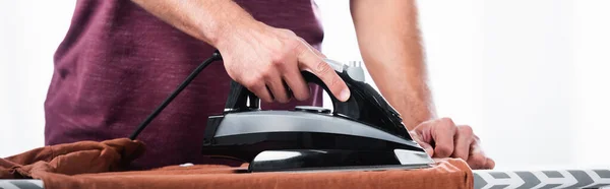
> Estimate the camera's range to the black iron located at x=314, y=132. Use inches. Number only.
57.8
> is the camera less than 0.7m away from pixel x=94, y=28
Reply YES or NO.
NO.
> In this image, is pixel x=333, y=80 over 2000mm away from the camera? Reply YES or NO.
NO.
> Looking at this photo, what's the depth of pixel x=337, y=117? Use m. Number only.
1.487
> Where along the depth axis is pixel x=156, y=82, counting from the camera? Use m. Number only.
1.809
